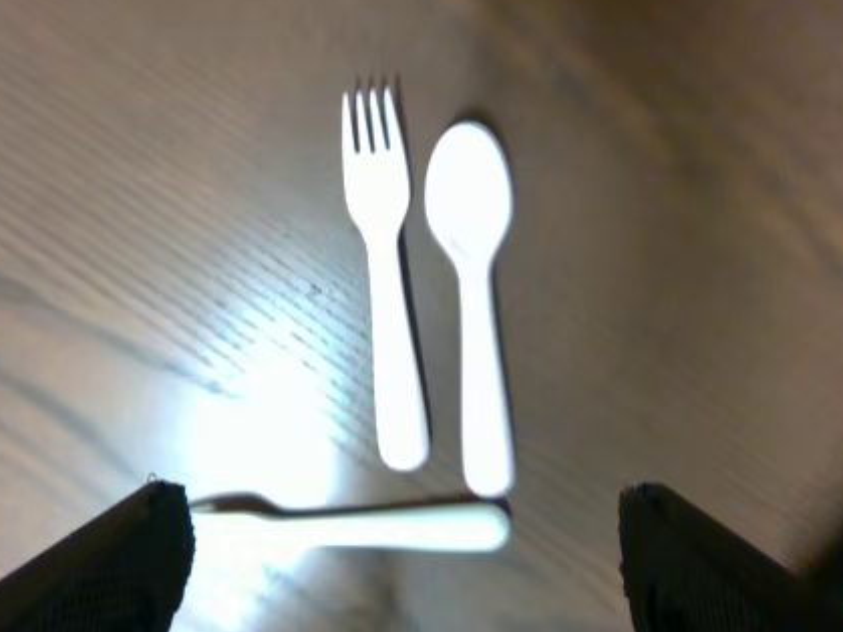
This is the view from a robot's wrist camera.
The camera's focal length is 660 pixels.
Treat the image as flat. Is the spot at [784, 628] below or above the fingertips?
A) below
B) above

A

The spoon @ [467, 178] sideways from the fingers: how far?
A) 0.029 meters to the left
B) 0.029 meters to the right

B

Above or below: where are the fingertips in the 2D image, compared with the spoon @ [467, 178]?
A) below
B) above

A

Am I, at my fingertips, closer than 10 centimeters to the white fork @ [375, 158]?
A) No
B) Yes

A

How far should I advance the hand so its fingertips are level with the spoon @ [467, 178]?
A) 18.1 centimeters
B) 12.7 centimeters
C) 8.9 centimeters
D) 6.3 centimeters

A

